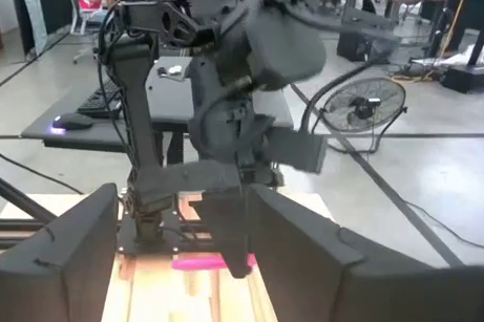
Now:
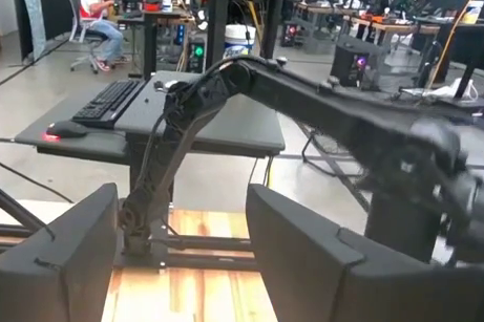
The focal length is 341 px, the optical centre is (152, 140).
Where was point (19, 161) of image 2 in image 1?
[28, 156]
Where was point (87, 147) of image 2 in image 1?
[94, 138]
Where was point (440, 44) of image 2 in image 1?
[451, 11]
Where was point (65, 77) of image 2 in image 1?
[68, 70]
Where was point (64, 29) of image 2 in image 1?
[64, 22]
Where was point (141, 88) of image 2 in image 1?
[144, 76]
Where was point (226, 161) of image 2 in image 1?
hidden
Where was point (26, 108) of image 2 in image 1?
[32, 104]
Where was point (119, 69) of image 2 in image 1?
hidden
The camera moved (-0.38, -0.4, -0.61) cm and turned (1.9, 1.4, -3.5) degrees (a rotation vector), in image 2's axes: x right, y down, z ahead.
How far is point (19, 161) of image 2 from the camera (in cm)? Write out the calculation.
Match in image 1: (28, 156)
Lens distortion: small
Without the rotation = (28, 156) rotated by (-1.9, -1.4, 3.5) degrees = (17, 160)
Parallax in x = 17 - 19 = -2 px, too small to triangulate
Depth ≈ 270.7 cm
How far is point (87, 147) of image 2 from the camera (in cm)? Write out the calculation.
Match in image 1: (94, 138)
Lens distortion: small
Without the rotation = (94, 138) rotated by (-1.9, -1.4, 3.5) degrees = (85, 146)
Parallax in x = 85 - 87 = -2 px, too small to triangulate
Depth ≈ 98.7 cm
